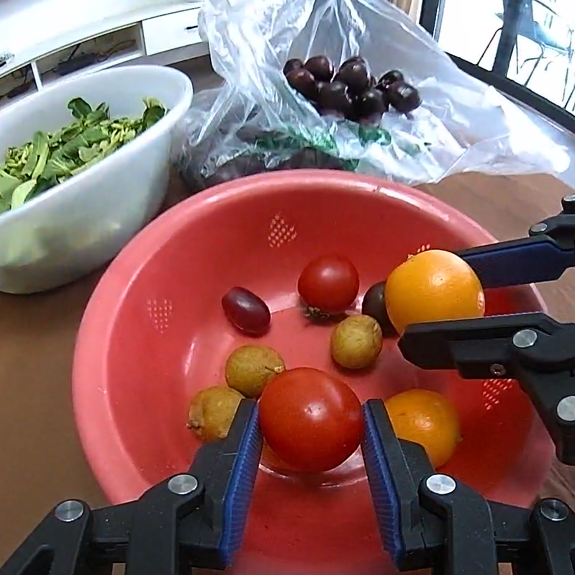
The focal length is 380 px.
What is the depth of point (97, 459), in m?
0.10
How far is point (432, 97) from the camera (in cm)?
29.2
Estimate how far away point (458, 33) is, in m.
1.86
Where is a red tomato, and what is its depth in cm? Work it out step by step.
Pixel: (310, 413)
Edge pixels: (272, 379), (348, 456)
Apparent span = sqrt((348 - 272)**2 + (456 - 379)**2) = 108 px
Physical span ~ 3.2 cm
Distance = focal length * physical span / apparent span = 380 * 3.2 / 108 = 11.3 cm
